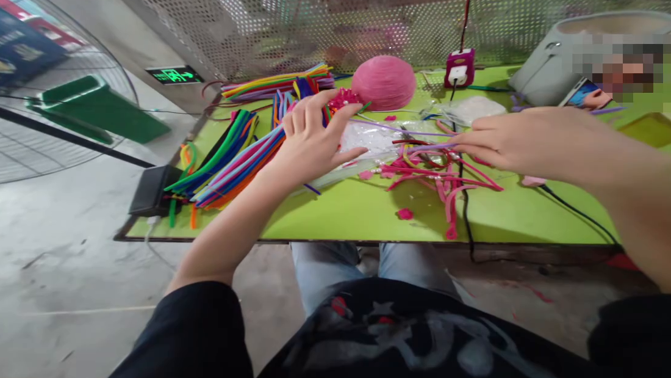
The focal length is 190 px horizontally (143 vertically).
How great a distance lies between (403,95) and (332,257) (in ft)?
2.01

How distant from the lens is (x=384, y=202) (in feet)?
1.10

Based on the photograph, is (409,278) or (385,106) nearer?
(385,106)

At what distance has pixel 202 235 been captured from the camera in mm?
264

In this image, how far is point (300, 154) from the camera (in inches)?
9.04

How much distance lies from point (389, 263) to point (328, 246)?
0.20 metres

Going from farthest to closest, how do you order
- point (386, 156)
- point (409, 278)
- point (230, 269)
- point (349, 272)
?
point (349, 272), point (409, 278), point (386, 156), point (230, 269)

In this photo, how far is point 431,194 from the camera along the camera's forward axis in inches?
12.89

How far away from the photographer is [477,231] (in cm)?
28.3

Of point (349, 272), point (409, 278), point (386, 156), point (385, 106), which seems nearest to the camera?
point (386, 156)

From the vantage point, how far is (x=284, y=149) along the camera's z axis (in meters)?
0.25

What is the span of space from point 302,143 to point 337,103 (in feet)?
0.94

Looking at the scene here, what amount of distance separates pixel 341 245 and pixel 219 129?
65.3 centimetres

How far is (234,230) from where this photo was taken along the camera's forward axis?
246mm

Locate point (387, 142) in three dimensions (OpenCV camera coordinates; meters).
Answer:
(0.112, -0.133, 0.392)

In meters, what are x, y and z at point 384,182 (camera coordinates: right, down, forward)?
(0.093, -0.016, 0.354)

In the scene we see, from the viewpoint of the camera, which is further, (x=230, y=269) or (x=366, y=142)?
(x=366, y=142)

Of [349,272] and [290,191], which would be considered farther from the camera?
[349,272]

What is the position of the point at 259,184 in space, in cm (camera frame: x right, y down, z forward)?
(-9.0, -0.8, 23.7)

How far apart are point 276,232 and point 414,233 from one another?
0.752 feet

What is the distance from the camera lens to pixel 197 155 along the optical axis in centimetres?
48.5

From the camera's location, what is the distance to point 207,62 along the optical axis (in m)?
0.53

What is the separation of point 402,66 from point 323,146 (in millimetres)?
357
